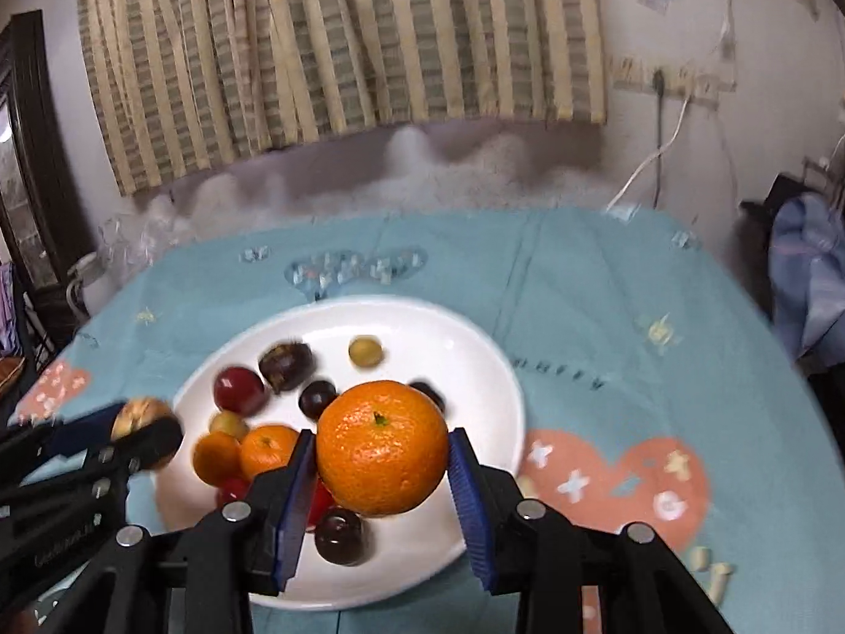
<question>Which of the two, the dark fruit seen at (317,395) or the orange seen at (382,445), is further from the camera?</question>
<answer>Farther: the dark fruit</answer>
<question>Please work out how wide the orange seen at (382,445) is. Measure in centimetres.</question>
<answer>Somewhere near 3.9 centimetres.</answer>
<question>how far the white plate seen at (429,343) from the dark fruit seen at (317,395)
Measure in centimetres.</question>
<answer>Around 9.7 centimetres.</answer>
